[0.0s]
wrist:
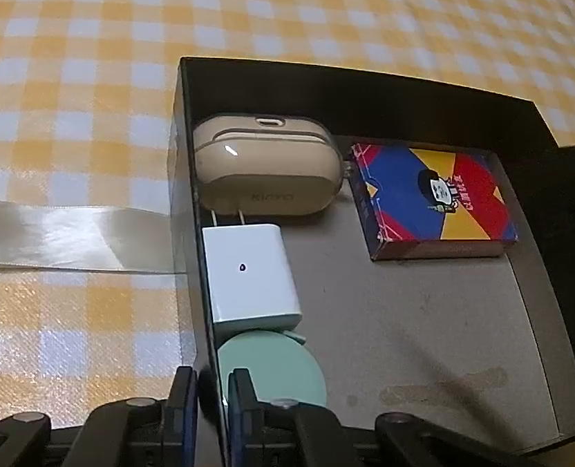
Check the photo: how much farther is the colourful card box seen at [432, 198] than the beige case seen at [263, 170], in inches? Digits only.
1.8

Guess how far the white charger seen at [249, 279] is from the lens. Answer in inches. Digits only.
8.0

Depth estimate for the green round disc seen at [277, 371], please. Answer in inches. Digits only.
7.8

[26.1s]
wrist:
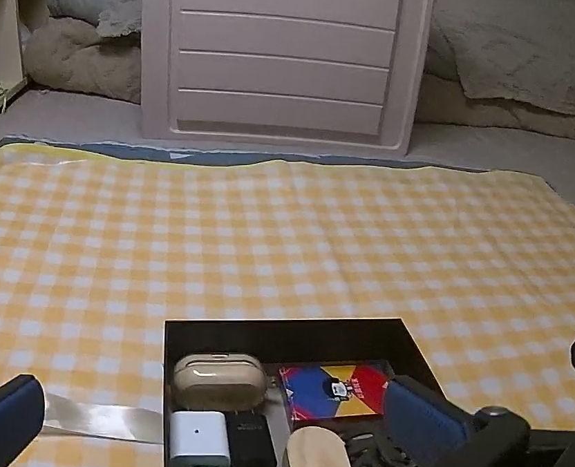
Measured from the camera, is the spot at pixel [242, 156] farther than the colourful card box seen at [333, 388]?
Yes.

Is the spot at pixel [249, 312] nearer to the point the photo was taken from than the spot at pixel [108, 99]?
Yes.

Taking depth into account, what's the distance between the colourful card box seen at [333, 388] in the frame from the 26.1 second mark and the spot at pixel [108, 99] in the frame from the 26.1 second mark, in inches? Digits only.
34.8

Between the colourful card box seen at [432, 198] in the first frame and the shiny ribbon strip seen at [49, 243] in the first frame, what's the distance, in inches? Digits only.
7.6

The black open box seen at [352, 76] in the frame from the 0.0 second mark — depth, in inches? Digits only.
9.2

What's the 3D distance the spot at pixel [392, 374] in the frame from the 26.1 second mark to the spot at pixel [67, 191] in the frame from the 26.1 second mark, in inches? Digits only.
19.0

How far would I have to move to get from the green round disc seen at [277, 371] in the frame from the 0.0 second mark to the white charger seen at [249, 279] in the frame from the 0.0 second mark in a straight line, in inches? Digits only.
1.5

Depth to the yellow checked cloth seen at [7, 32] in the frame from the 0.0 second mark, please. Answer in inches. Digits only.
10.3

